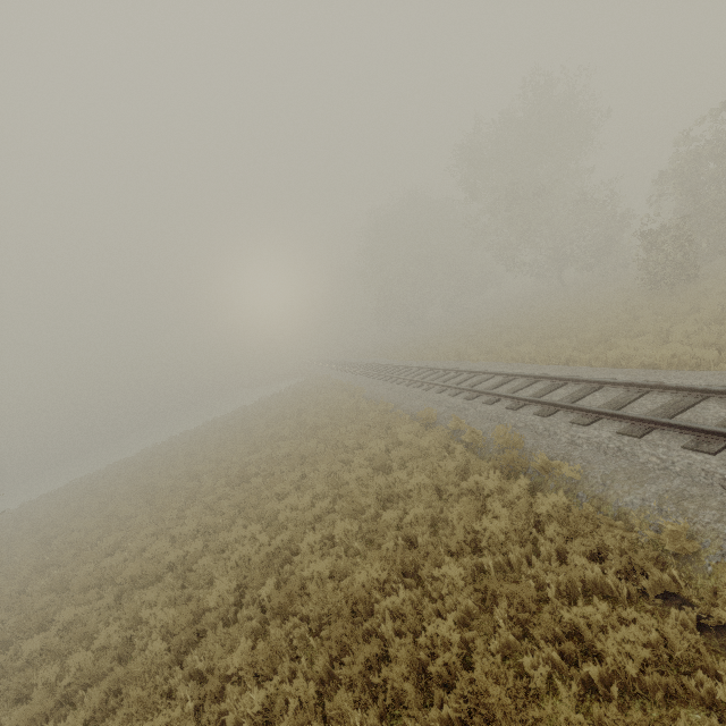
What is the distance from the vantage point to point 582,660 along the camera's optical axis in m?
4.42

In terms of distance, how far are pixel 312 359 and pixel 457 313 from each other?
35.0 metres

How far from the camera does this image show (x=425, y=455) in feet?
35.2

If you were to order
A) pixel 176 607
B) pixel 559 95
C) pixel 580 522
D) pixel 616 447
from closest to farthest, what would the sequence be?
pixel 580 522, pixel 616 447, pixel 176 607, pixel 559 95

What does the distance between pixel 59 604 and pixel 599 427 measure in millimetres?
15171

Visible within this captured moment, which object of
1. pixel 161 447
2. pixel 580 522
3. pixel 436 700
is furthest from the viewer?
pixel 161 447

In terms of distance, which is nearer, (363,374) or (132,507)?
(132,507)

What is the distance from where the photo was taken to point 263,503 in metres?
12.1

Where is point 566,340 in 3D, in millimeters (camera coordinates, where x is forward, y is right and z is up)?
(16594, 9308, 1011)

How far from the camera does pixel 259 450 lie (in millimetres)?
19703

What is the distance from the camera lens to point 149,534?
13031 mm

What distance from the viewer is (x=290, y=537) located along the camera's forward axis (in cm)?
884

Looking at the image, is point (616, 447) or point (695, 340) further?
point (695, 340)

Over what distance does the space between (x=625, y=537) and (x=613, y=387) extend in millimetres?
5134

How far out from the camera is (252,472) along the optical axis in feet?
50.8

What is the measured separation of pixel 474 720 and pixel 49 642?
31.5ft

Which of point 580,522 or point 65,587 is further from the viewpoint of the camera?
point 65,587

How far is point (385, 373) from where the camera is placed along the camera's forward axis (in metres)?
25.0

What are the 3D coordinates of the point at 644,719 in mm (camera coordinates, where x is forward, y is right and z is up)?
(3348, 2600, -3290)

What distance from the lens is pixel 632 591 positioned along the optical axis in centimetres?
478

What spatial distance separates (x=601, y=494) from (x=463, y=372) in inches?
420

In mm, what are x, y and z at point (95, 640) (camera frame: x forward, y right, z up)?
(7637, -5620, -5835)
